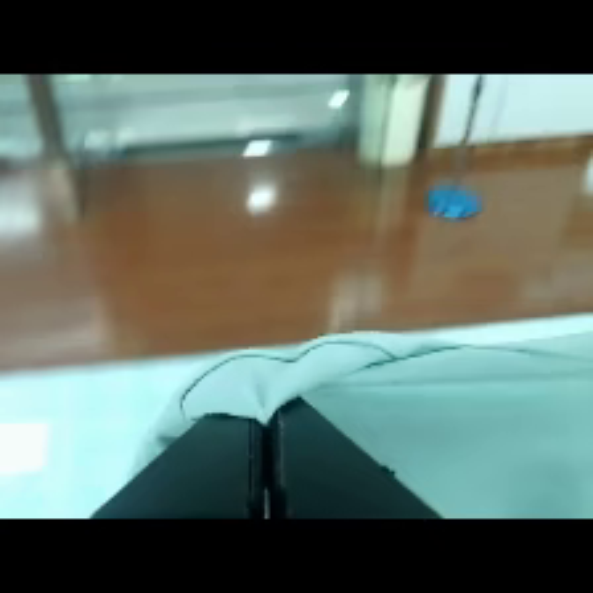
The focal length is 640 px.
<question>What's the camera's distance to point (157, 199)? I need it in metres. Number only.</question>
<answer>1.36</answer>
<question>What depth does the camera see point (149, 194) at? I need it in metres. Number only.</question>
<answer>1.37</answer>
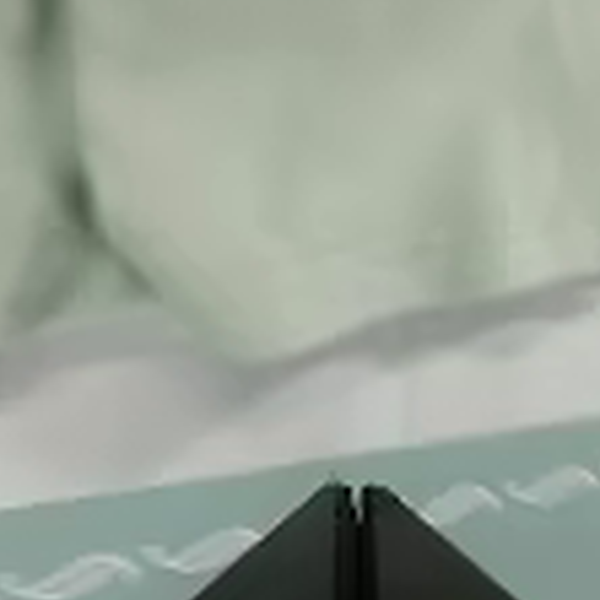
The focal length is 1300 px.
<question>What's the camera's distance to point (45, 505)? I need it in metres. Number only.</question>
<answer>0.30</answer>
<question>What depth does the camera see point (456, 256) at? I need it in metres. Number only.</question>
<answer>0.35</answer>
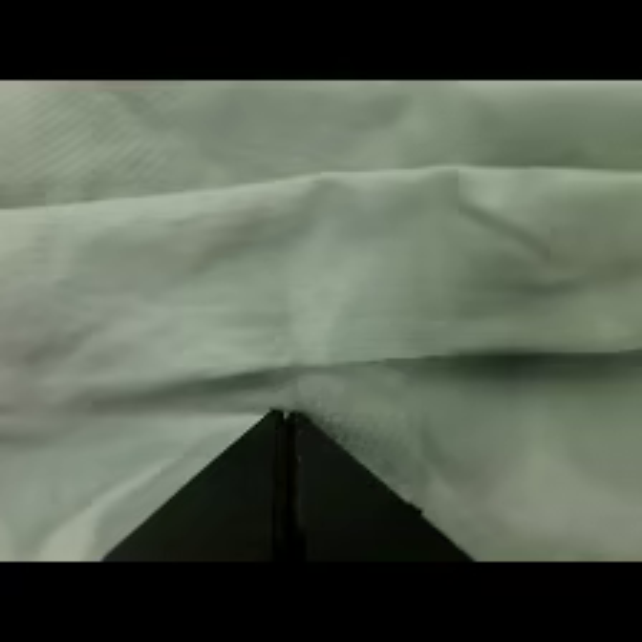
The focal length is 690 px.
<question>What's the camera's distance to point (262, 259)? I need it in metres. Number only.</question>
<answer>0.15</answer>
